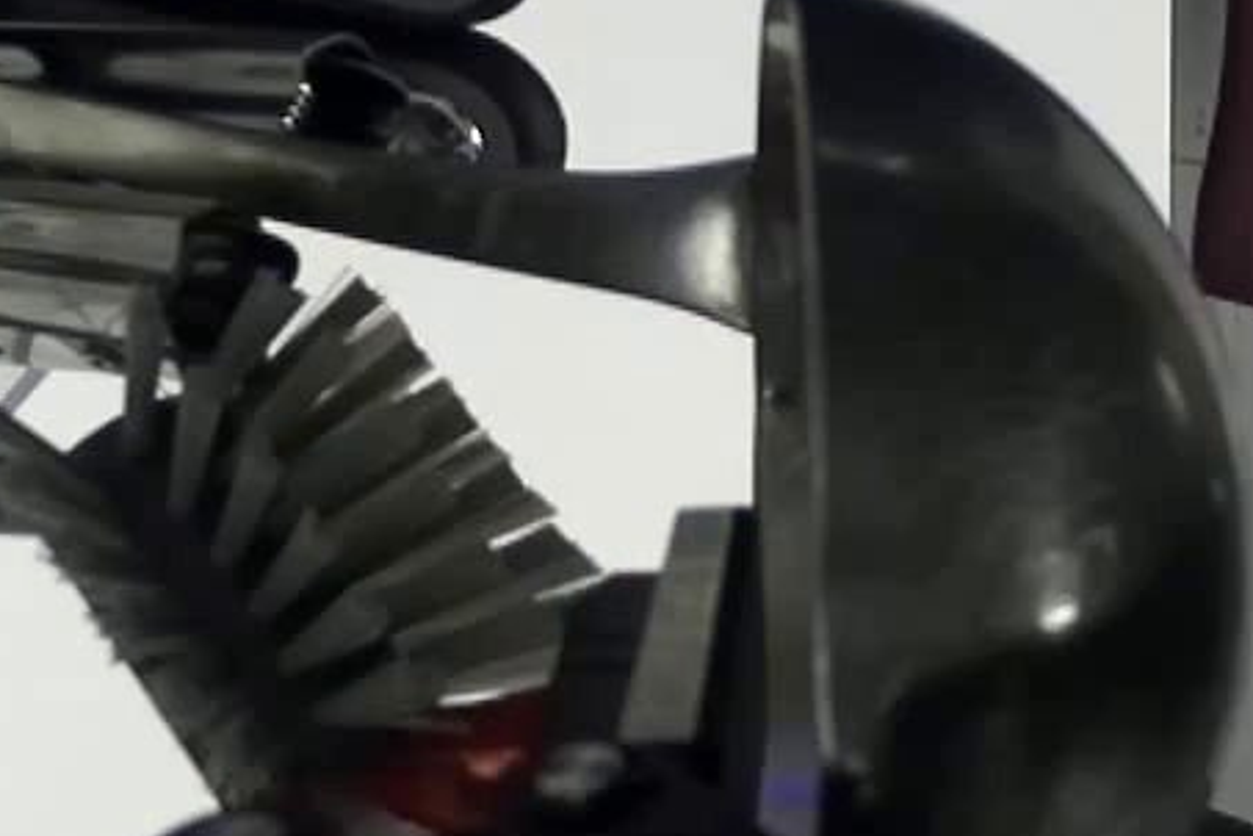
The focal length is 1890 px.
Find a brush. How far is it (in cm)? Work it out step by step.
Position in the image: (319, 563)
Opposite edges: (118, 651), (457, 397)
Size in pixels = sqrt((457 - 118)^2 + (651 - 397)^2) = 424 px
Physical size ≈ 3.9 cm
Distance from the camera = focal length * physical size / size in pixels = 1890 * 3.9 / 424 = 17.4 cm
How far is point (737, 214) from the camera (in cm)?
18.3
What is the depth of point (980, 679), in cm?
13.5
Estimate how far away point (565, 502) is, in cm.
53.8
